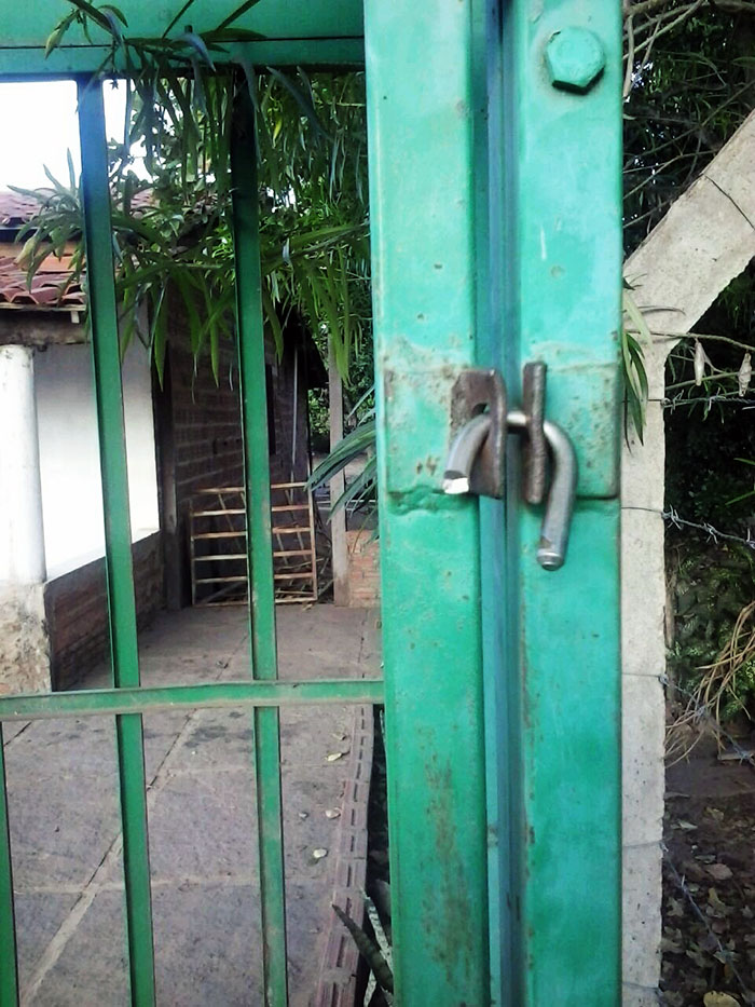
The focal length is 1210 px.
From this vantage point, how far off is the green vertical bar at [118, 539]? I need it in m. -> 0.671 m
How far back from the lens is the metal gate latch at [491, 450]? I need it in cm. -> 54.9 cm
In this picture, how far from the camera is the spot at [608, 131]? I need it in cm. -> 55.5 cm
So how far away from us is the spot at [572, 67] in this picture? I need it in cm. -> 55.3 cm
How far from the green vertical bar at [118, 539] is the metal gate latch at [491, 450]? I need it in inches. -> 9.2 in
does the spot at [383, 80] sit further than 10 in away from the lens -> yes
